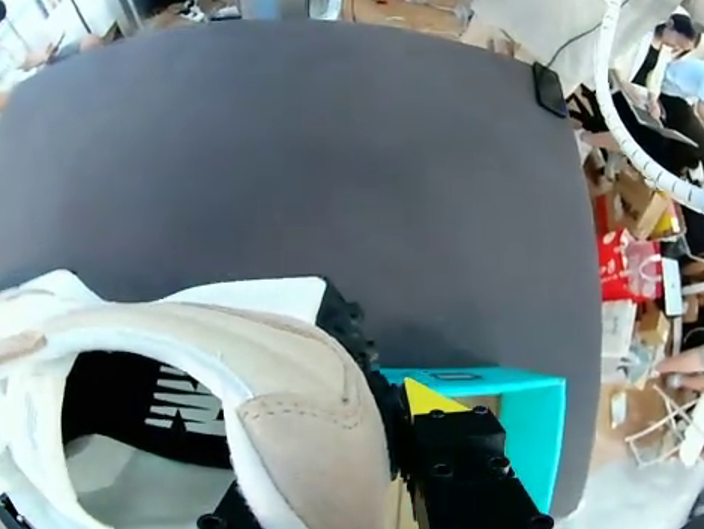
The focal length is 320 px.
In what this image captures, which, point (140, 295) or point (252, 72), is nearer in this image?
point (140, 295)

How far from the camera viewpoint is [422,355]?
40.9cm

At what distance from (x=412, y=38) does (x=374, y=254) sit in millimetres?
470

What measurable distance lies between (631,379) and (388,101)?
1610mm

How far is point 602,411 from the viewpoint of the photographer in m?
1.153

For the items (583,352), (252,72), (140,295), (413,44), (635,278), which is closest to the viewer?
(140,295)

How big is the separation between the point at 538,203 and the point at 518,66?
35.6 cm

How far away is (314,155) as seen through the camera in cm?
45.2

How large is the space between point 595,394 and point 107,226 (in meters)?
0.888

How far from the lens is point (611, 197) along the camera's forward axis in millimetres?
1236

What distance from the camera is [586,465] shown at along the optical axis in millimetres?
386

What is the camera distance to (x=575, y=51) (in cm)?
49.7

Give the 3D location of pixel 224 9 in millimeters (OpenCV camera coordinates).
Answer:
(-604, -1127, 997)

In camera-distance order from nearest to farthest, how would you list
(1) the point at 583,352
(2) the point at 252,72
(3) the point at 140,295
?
(3) the point at 140,295, (1) the point at 583,352, (2) the point at 252,72

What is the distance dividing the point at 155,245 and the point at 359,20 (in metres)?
1.803

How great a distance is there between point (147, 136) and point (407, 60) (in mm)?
495

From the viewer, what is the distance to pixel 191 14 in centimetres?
138.6

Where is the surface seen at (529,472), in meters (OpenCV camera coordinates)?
(0.215, 0.265, 0.289)

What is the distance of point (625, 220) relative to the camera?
1.140 metres

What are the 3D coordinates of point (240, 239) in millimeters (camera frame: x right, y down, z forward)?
(-154, -33, 420)

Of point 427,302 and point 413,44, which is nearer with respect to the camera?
point 427,302

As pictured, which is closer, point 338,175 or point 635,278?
point 338,175

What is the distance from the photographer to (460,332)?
42.0 centimetres
